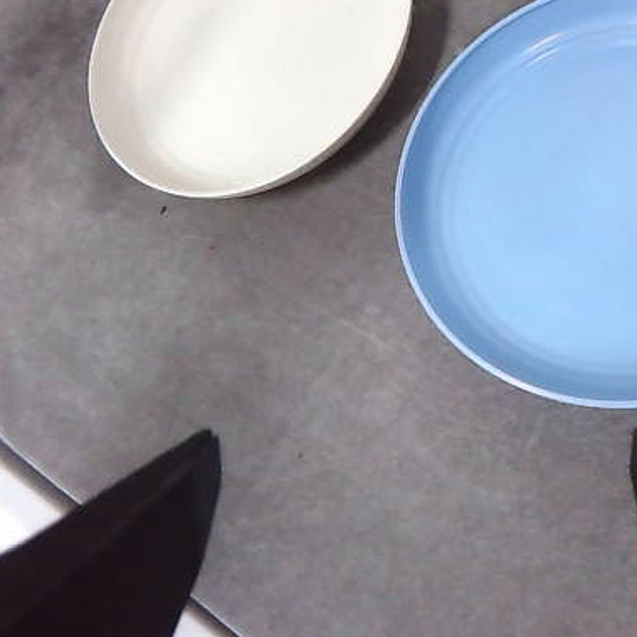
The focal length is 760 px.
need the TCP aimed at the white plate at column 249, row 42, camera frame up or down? up
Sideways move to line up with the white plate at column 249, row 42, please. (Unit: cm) left 10.2cm
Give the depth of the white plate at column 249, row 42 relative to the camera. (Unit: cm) ~44.1cm
